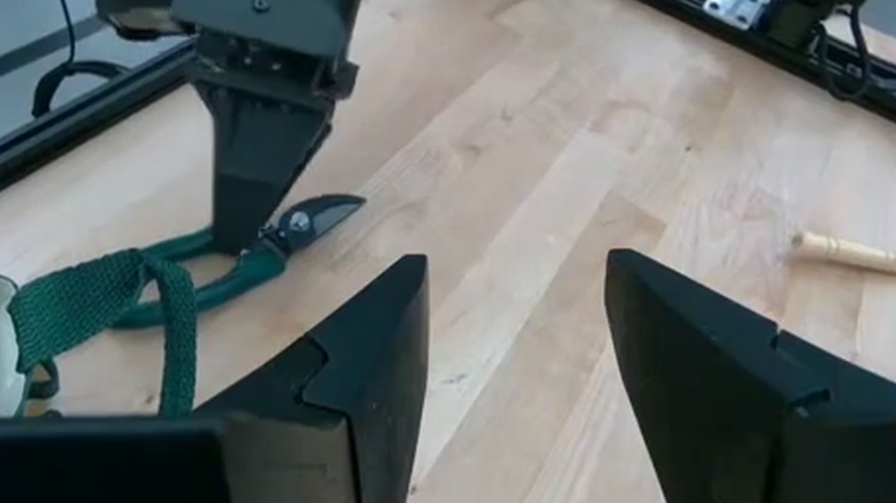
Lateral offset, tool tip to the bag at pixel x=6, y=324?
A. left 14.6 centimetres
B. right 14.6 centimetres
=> A
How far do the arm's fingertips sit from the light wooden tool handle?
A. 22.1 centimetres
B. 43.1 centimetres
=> B
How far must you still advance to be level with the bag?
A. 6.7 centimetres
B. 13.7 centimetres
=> A
